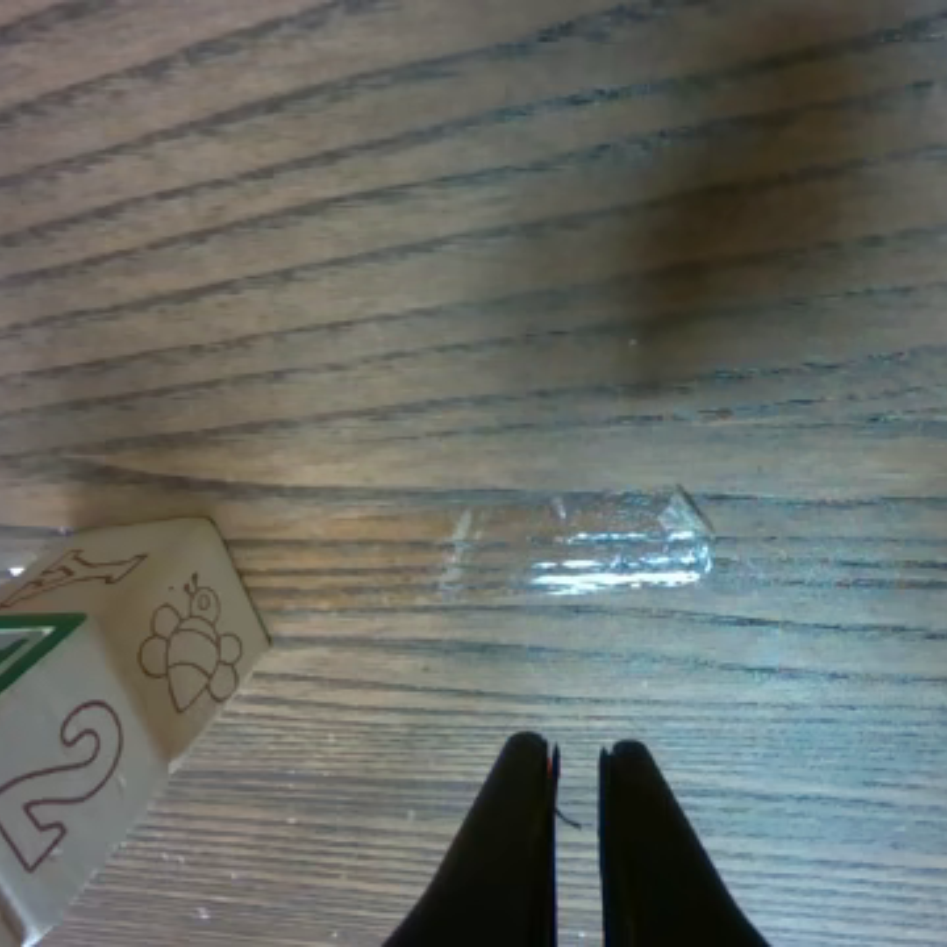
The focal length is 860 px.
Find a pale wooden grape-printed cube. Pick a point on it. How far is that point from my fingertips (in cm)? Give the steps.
Where the fingertips would meet: pixel (600, 784), depth ≈ 9.5 cm
Pale wooden grape-printed cube: pixel (145, 577), depth ≈ 12.9 cm
Forward = object depth - fingertip depth = 12.9 - 9.5 = 3.4 cm
Right of the fingertips ≈ -6.9 cm
Down from the fingertips ≈ -1.9 cm
Total distance = sqrt(forward^2 + right^2 + down^2) = sqrt(3.4^2 + (-6.9)^2 + (-1.9)^2) = 7.9 cm
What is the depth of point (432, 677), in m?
0.152
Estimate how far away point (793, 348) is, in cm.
11.5
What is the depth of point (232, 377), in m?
0.131
